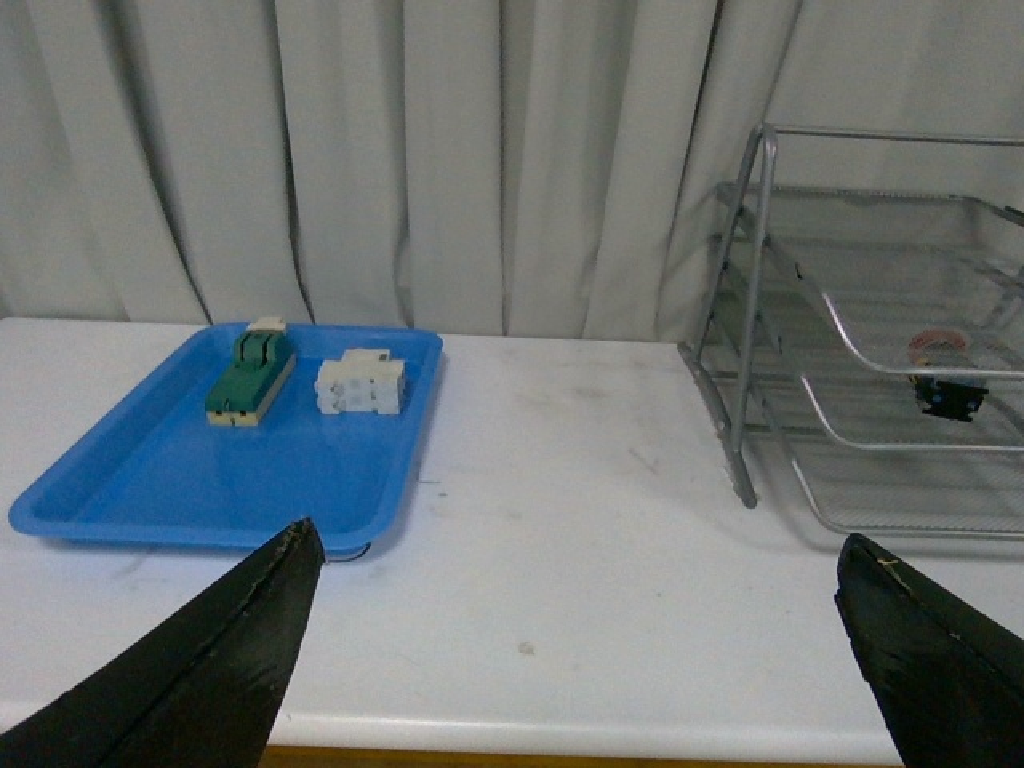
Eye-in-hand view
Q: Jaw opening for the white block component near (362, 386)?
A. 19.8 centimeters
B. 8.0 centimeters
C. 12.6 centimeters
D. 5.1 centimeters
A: B.
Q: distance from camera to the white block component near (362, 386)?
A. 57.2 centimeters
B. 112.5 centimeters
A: A.
